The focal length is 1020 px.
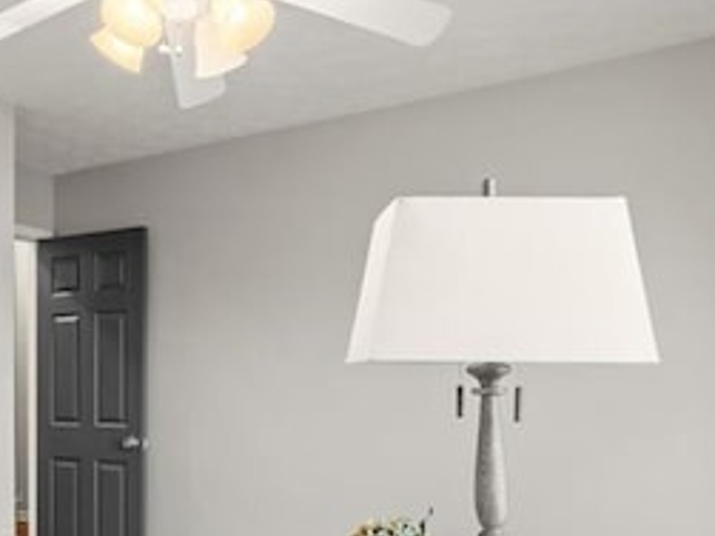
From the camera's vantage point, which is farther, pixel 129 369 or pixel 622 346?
pixel 129 369

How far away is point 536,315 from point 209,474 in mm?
3523

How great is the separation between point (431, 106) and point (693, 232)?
1.19 m

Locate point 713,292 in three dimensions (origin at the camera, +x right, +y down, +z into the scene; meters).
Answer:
(1.22, 0.10, 3.72)

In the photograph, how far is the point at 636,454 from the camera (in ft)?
12.5

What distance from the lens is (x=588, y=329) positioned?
1522 millimetres

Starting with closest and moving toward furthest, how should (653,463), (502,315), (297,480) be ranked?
1. (502,315)
2. (653,463)
3. (297,480)

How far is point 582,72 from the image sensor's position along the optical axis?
13.3 feet

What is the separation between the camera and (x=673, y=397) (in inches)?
148

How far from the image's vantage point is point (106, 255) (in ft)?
17.0

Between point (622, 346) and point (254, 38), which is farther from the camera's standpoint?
point (254, 38)

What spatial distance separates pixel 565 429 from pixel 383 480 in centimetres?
83

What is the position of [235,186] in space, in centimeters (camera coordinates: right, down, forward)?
(-59, -38, 487)

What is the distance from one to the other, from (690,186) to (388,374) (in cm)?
137

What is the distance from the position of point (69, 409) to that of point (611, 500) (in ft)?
9.28

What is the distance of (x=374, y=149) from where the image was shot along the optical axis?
14.8 ft

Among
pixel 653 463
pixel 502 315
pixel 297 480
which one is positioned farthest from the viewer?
pixel 297 480

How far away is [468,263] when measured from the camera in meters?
1.52

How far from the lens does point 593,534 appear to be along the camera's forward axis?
151 inches

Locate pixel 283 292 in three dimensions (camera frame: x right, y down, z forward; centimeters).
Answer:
(-35, 12, 468)

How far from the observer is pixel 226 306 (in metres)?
4.83

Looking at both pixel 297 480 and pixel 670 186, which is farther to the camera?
pixel 297 480

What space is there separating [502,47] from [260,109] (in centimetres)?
113
